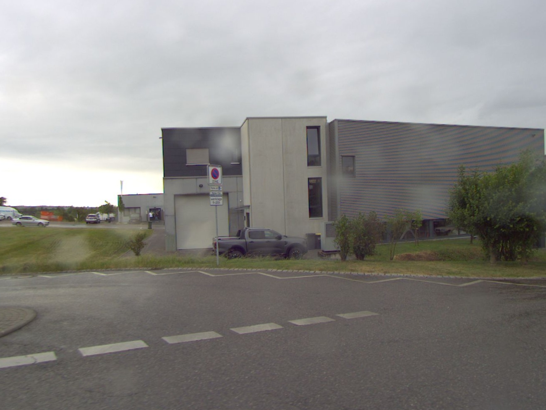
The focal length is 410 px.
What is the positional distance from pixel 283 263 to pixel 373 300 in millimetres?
5568

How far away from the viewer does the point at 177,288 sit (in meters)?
8.74

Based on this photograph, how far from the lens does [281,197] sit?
28.5 m

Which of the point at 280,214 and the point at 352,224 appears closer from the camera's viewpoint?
the point at 352,224

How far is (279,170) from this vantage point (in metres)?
28.5

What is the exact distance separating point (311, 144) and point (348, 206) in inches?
214

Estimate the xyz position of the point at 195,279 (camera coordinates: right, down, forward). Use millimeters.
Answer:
(-1999, 1828, 10405)

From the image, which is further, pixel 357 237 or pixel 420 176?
pixel 420 176

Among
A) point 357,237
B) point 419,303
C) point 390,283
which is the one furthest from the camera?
point 357,237

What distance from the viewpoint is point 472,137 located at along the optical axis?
3384 centimetres

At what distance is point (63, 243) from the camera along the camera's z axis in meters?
34.8

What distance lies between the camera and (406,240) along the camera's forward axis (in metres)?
27.4

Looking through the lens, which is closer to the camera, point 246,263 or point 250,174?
point 246,263

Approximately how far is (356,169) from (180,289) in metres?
21.9

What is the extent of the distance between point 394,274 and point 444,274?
136 centimetres

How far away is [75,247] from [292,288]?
1127 inches

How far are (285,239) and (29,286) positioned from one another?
14099mm

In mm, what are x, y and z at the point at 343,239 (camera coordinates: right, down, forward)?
(2353, 1124, 14164)

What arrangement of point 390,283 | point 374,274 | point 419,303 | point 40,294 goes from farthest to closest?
point 374,274
point 390,283
point 40,294
point 419,303

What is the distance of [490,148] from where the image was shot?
34808 millimetres

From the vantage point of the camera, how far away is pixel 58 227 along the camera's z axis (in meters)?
47.1

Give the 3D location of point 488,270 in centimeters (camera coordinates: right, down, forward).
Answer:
(636, 187, 1285)

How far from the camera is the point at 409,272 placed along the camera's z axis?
1219 centimetres
